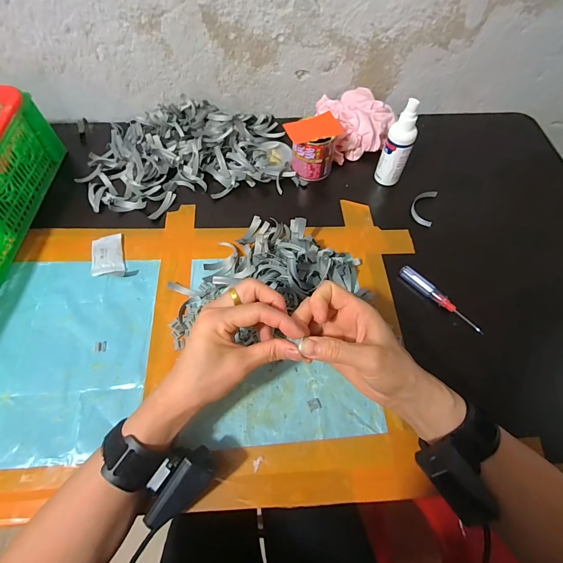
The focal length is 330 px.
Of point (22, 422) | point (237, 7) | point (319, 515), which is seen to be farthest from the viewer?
point (319, 515)

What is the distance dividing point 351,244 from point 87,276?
1.183 ft

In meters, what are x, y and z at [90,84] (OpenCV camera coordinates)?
(-0.320, -0.329, 0.551)

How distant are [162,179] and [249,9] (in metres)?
0.275

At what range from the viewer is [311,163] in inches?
19.77

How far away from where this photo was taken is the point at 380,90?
1.916 ft

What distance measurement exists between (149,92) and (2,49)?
206 mm

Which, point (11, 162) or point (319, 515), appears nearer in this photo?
point (11, 162)

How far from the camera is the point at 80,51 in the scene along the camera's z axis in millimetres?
510

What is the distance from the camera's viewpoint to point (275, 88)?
1.871ft

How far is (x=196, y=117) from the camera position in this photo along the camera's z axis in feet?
1.758

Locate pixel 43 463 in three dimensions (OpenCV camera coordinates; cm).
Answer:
(-23.7, 18.1, 32.8)

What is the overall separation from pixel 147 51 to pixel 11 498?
0.600 meters

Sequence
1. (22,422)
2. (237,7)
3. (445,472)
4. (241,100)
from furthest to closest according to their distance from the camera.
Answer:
(241,100)
(237,7)
(22,422)
(445,472)

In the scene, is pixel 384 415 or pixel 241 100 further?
pixel 241 100

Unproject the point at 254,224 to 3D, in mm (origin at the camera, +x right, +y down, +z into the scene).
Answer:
(-39, -83, 479)

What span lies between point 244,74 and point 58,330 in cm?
47.9

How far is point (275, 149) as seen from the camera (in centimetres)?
55.3

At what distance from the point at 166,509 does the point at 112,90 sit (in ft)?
2.021

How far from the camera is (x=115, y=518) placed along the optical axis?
10.70 inches

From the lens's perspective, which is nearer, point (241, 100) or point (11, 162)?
point (11, 162)

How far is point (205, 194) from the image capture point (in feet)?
1.676

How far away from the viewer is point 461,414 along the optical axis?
11.46 inches
